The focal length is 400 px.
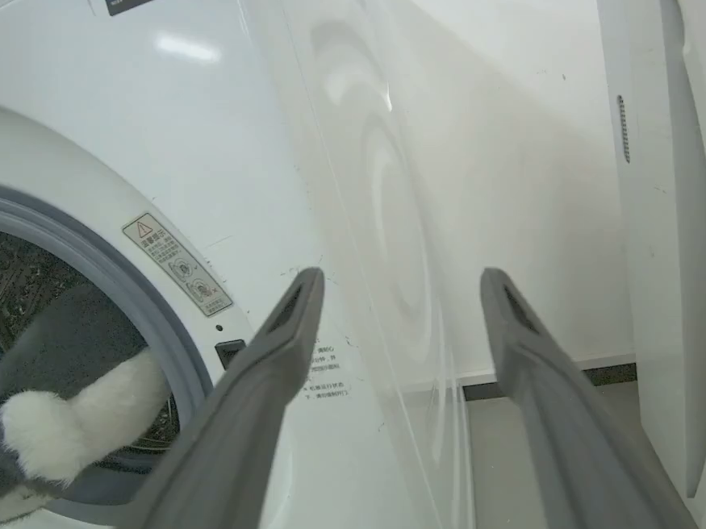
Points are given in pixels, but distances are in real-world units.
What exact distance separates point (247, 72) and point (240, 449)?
19.3 centimetres

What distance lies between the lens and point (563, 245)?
69.0 cm

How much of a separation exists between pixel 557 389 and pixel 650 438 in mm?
709

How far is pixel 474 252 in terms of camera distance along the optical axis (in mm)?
734

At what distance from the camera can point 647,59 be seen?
34.7 cm

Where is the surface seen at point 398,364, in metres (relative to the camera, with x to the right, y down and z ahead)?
(0.039, 0.085, 0.337)

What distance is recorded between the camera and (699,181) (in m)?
0.34

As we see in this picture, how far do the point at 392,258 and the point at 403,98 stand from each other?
1.282ft

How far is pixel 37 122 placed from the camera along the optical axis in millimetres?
250

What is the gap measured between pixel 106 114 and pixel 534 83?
621mm

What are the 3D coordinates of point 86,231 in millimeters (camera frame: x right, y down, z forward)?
(-183, -23, 290)

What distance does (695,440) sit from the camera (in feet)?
1.46

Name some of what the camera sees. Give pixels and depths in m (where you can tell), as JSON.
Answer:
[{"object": "washing machine", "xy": [164, 131], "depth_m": 0.228}, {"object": "plush toy", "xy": [66, 406]}]

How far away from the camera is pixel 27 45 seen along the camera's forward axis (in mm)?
232

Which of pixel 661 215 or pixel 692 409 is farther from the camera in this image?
pixel 692 409

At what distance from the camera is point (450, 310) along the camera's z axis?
782 millimetres

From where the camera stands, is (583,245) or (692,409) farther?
(583,245)

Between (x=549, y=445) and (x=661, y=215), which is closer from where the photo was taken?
(x=549, y=445)
